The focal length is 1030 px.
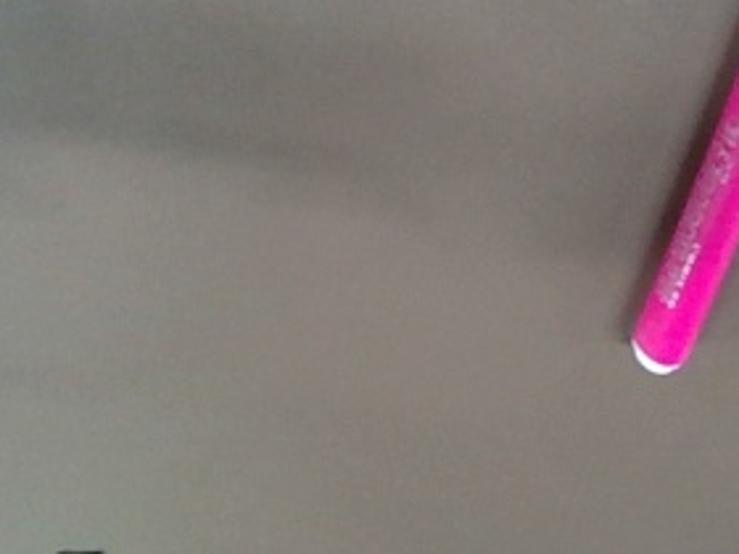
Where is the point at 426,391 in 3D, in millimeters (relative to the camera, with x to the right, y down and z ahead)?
(17, 33, 302)

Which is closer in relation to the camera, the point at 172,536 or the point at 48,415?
the point at 48,415

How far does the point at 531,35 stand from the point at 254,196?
82 millimetres

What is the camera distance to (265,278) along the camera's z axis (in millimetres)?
280

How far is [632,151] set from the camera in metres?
0.241

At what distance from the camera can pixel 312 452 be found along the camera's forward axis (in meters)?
0.325

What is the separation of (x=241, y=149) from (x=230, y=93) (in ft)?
0.051

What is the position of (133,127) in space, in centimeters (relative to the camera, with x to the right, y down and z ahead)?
(-5.7, -3.6, 25.3)

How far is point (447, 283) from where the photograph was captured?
0.274m

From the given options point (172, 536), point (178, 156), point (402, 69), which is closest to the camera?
point (402, 69)

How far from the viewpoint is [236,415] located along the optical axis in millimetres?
317

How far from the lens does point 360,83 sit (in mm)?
238

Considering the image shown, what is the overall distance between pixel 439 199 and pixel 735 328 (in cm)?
9.1

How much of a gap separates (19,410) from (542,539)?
0.564 ft

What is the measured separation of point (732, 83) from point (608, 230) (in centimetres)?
5.0

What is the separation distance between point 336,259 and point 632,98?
89mm

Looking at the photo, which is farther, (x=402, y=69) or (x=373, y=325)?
(x=373, y=325)

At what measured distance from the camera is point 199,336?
0.297 metres

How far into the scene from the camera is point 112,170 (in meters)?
0.262

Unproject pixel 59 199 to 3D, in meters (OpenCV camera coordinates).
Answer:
(-0.079, -0.020, 0.271)

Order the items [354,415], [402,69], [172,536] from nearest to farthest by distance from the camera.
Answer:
[402,69]
[354,415]
[172,536]

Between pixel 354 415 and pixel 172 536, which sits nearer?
pixel 354 415

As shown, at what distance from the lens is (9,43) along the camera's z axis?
24.2 cm
